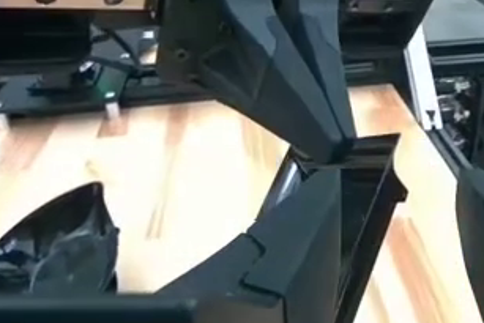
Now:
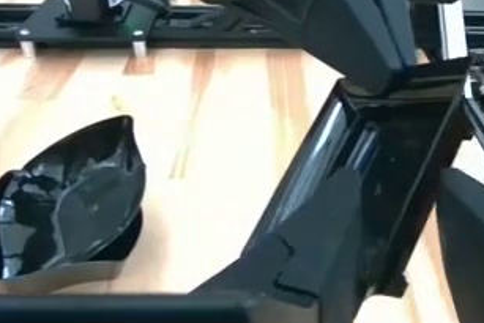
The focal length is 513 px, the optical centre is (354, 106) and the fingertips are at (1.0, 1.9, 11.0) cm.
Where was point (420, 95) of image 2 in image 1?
[360, 161]
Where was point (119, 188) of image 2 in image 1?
[94, 254]
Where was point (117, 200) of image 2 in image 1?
[93, 267]
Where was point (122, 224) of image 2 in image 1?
[99, 289]
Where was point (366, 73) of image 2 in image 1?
[312, 145]
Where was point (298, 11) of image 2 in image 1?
[250, 89]
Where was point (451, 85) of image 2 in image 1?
[383, 156]
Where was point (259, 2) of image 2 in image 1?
[215, 80]
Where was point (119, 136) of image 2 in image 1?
[89, 204]
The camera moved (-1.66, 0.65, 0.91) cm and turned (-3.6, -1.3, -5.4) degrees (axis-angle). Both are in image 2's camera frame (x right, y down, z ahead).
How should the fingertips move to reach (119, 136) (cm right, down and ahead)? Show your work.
Same point in image 1: (89, 204)
Lens distortion: small
Corrected for the turn = (89, 204) rotated by (3.6, 1.3, 5.4) degrees = (99, 146)
Disparity in x = 99 − 119 = -20 px
Pixels from centre = 99 − 354 = -255 px
Depth = (focal length × move right − pixels from centre × move ahead) ÷ disparity = (513 × (-1.66) − (-255) × 0.91) ÷ (-20) = (-851.58 − (-232.05)) ÷ (-20) = -619.53 ÷ (-20) = 31.0 cm
Right of the camera ≈ -14.4 cm
Down from the camera ≈ 1.8 cm
From the fingertips = (right, down, depth) − fingertips = (-14.4, 1.8, 31.0) − (1.0, 1.9, 11.0) = (-15.4, -0.1, 20.0) cm
Between the fingers? no
